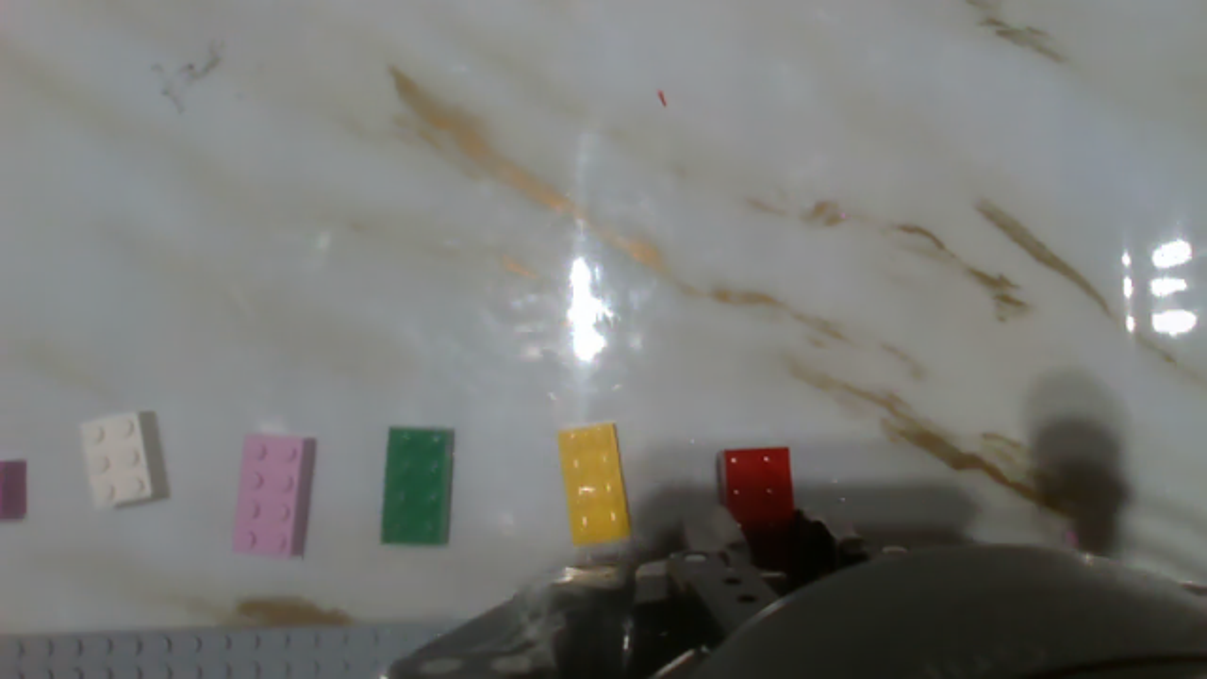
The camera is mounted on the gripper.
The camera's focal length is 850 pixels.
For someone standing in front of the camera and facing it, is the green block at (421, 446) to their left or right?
right

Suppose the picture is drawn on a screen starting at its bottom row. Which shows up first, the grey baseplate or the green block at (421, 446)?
the grey baseplate

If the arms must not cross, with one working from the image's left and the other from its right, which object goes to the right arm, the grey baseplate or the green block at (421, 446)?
the green block

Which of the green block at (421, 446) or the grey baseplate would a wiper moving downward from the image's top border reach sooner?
the green block

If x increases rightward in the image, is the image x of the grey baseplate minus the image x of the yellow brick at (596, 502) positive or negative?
negative

